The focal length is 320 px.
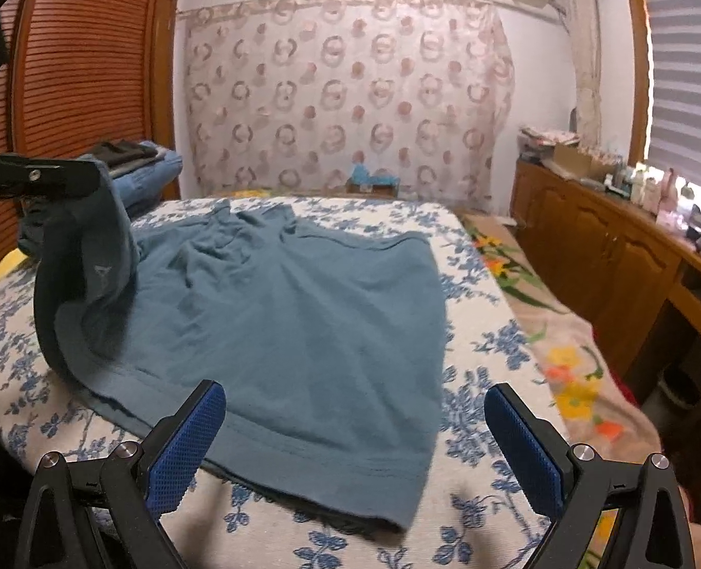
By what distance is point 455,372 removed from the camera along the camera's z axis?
0.179 m

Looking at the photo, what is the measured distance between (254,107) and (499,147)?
1.689m

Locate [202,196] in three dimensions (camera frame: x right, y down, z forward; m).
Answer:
(-1.145, -0.684, 2.208)

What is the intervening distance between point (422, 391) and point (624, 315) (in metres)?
1.231

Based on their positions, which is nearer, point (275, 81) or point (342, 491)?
point (342, 491)

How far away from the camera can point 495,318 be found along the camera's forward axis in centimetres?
22.5

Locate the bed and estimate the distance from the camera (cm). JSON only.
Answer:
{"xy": [492, 363], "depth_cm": 18.3}

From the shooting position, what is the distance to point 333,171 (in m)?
2.068

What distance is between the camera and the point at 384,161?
2.003 metres

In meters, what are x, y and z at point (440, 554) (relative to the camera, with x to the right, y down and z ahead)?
(0.035, 0.106, 0.087)

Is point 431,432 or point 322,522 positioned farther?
point 431,432

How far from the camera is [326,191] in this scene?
214.0 centimetres

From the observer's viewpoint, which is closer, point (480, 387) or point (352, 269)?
point (480, 387)

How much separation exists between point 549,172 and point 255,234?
177.7 centimetres

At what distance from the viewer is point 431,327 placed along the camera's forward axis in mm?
206

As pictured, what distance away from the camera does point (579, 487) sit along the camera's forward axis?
0.047 m

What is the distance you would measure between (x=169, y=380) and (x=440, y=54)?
2.193 meters

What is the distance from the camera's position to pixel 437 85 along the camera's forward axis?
1689 millimetres
